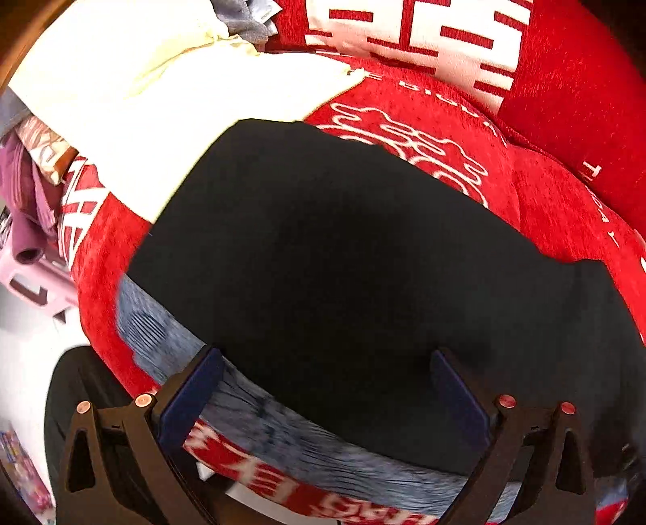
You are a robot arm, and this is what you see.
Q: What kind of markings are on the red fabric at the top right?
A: It has bold, blocky white markings with straight lines and right angles.
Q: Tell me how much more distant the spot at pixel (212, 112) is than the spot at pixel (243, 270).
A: roughly 0.081 meters
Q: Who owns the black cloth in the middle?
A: I can't tell from the photo who owns the black cloth.
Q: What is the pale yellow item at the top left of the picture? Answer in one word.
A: Cloth
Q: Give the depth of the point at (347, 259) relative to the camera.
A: roughly 0.110 meters
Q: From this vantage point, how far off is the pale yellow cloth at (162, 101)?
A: roughly 0.199 meters
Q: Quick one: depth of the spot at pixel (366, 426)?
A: roughly 0.093 meters
